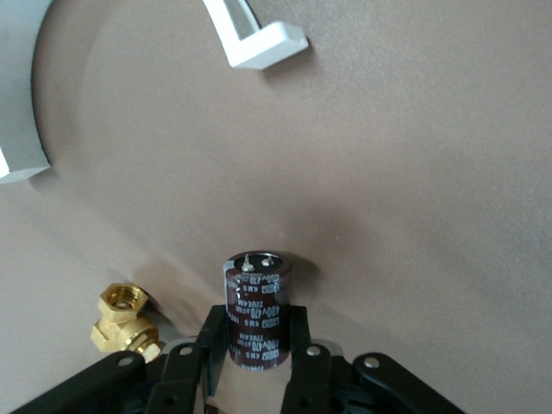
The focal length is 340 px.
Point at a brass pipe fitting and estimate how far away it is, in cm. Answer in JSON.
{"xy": [125, 320], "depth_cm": 19.1}
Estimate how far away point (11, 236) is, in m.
0.24
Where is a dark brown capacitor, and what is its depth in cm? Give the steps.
Location: (255, 308)
Edge pixels: (257, 251), (257, 370)
Size in the image = 370 − 251 = 119 px
Real size ≈ 5.2 cm
Depth = focal length × real size ÷ size in the image = 340 × 5.2 ÷ 119 = 14.9 cm
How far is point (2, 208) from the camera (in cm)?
23.4
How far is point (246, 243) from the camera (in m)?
0.17
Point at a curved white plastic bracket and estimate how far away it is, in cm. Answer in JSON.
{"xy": [255, 34], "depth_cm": 12.4}
